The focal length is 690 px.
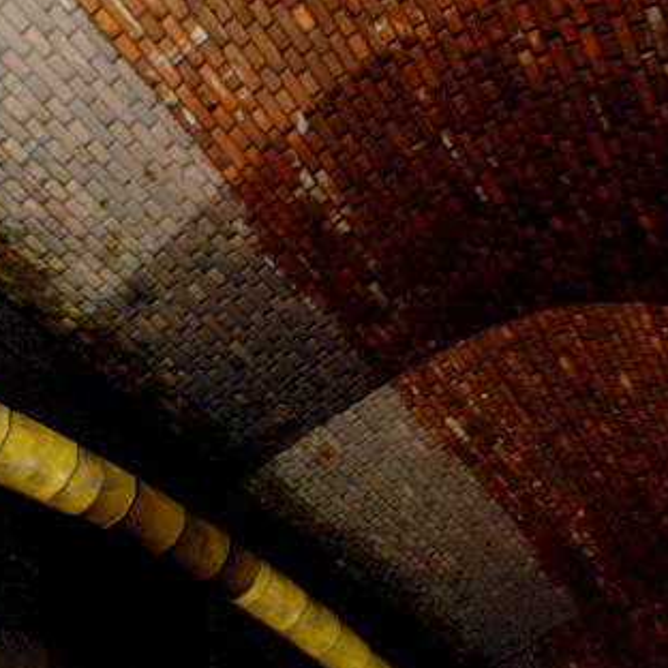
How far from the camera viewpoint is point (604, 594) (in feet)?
26.3

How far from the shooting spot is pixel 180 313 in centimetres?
509

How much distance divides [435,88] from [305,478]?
3.39 metres

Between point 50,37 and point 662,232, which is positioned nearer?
point 50,37

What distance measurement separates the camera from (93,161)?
448 centimetres

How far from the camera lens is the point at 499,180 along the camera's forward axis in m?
4.79

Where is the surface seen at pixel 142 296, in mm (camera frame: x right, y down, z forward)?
(-1355, -235, 4959)

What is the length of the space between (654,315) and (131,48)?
13.3 feet

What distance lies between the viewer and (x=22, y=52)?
4.13 meters

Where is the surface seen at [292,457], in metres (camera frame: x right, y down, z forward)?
(-0.36, 1.11, 5.94)

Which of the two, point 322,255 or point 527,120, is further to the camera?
point 322,255

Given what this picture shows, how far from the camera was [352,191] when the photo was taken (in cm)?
489

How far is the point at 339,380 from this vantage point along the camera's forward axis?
5670 mm

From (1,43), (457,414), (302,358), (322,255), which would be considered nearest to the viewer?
(1,43)

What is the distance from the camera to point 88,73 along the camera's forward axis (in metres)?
4.25

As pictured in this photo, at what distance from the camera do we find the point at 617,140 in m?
4.27

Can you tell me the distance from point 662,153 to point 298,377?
3.00 meters

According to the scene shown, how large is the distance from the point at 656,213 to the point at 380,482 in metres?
3.29

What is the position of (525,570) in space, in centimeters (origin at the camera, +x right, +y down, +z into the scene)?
(218, 271, 747)

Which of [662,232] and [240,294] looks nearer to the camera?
[662,232]

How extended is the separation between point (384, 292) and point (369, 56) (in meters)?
1.68

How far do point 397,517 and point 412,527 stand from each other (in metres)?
0.25

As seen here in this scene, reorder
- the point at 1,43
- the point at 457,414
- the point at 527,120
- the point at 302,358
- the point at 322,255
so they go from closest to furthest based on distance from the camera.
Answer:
the point at 1,43, the point at 527,120, the point at 322,255, the point at 302,358, the point at 457,414
